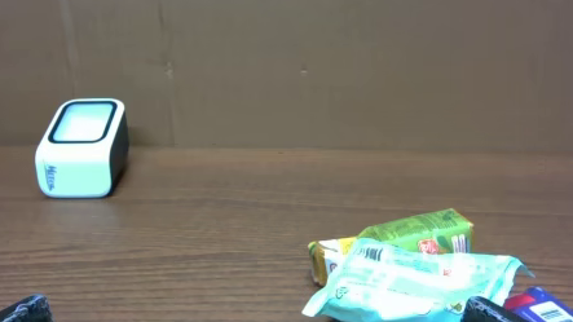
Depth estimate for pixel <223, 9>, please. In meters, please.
0.558
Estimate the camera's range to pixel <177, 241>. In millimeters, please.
419
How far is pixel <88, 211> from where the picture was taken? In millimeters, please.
463
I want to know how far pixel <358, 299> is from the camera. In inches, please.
11.0
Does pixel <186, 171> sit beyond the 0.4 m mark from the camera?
yes
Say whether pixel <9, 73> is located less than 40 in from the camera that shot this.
yes
